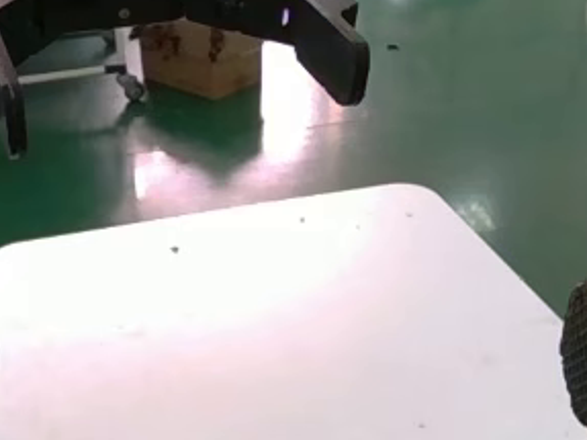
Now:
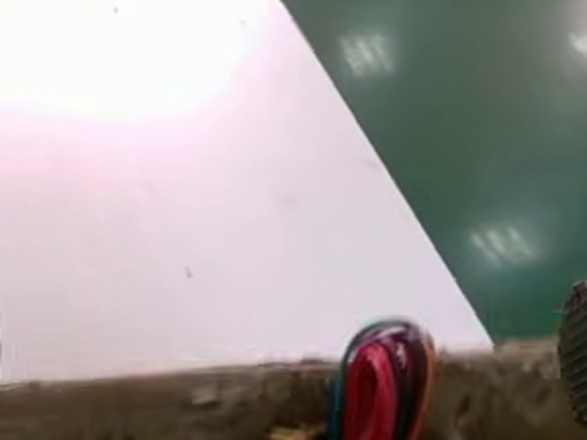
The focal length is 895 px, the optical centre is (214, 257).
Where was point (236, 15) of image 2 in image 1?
[401, 210]
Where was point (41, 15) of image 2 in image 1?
[244, 231]
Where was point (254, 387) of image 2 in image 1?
out of view
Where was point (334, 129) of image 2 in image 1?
[508, 293]
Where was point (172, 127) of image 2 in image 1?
[374, 309]
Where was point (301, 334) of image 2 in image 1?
out of view
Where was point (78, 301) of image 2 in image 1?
out of view
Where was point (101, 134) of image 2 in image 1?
[318, 321]
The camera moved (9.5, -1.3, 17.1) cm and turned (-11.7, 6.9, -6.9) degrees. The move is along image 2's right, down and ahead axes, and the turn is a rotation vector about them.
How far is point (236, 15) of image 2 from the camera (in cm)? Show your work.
Same point in image 1: (401, 210)
Lens distortion: small
Corrected for the turn = (401, 210) rotated by (11.7, -6.9, 6.9) degrees = (310, 42)
Disparity in x = 310 − 236 = 74 px
Pixels from centre = 310 − 214 = 96 px
Depth = (focal length × move right − pixels from centre × move ahead) ÷ disparity = (895 × 9.5 − 96 × 17.1) ÷ 74 = (8502.5 − 1641.6) ÷ 74 = 6860.9 ÷ 74 = 92.7 cm
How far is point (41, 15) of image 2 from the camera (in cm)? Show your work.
Same point in image 1: (244, 231)
Lens distortion: small
Corrected for the turn = (244, 231) rotated by (11.7, -6.9, 6.9) degrees = (150, 42)
Disparity in x = 150 − 41 = 109 px
Pixels from centre = 150 − 214 = -64 px
Depth = (focal length × move right − pixels from centre × move ahead) ÷ disparity = (895 × 9.5 − (-64) × 17.1) ÷ 109 = (8502.5 − (-1094.4)) ÷ 109 = 9596.9 ÷ 109 = 88.0 cm
